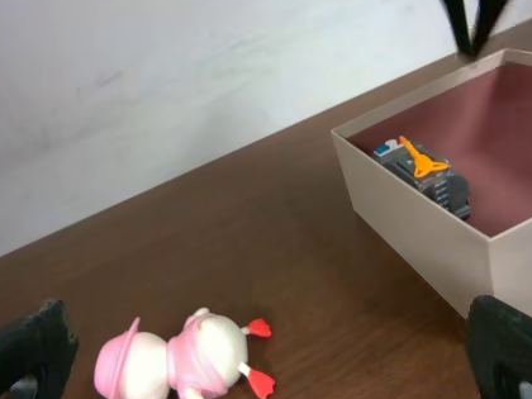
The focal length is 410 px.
Input: Would you say the car @ <424, 174> or the container @ <526, 250> is closer to the gripper's fingertips?
Output: The container
Input: State whether the pink duck toy @ <177, 357> lies to the right or left of the container @ <526, 250> as seen in the image.
Output: Left
Input: In the image, to move the car @ <424, 174> to the pink duck toy @ <177, 357>, is the direction down or up?
Output: Down
Input: Determine whether a 3 inches forward translation of the gripper leaves the fingertips short of the point level with the pink duck toy @ <177, 357>.
Output: Yes
